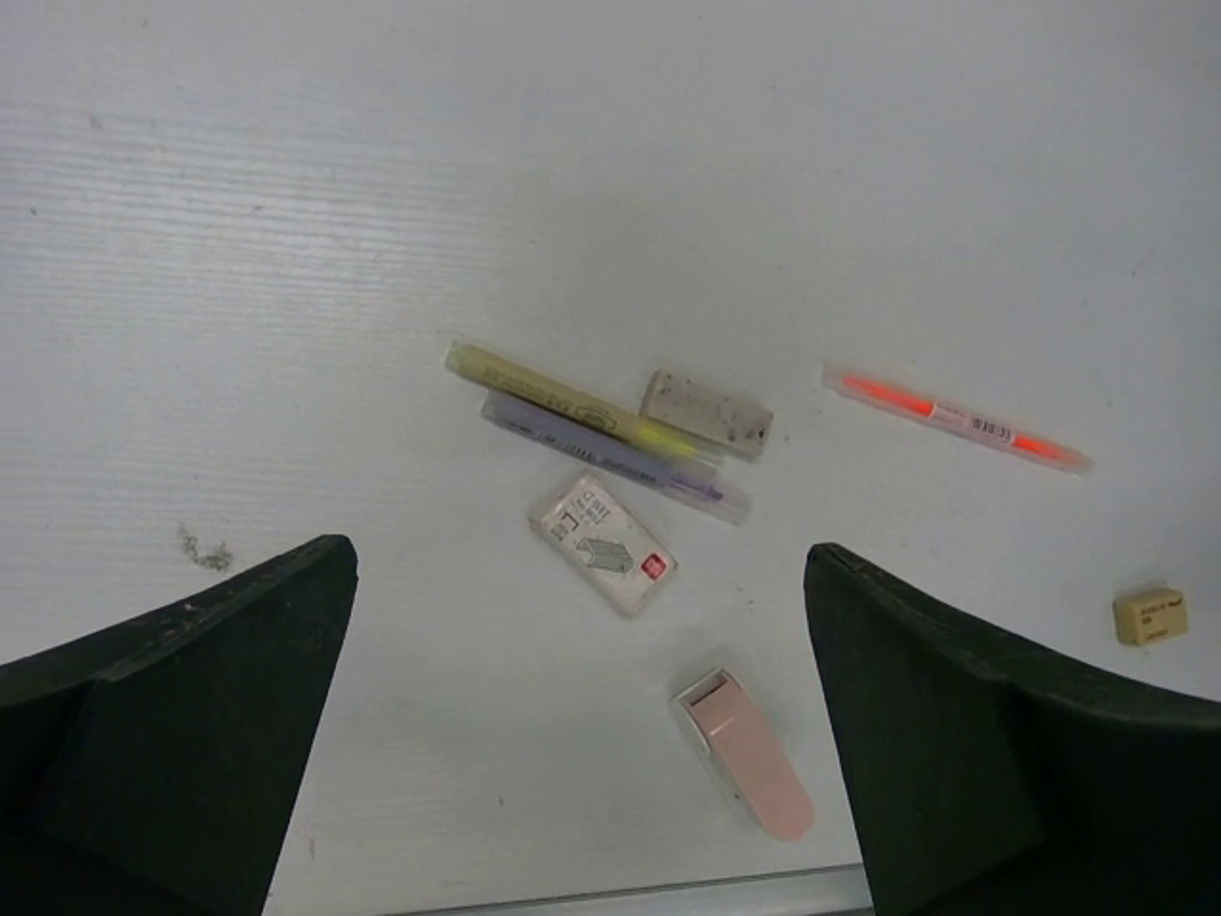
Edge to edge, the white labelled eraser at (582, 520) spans three centimetres.
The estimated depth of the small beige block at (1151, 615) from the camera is thirty-seven centimetres.
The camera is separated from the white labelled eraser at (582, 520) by twenty-nine centimetres.
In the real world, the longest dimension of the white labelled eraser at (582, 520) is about six centimetres.
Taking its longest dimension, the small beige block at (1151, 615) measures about four centimetres.
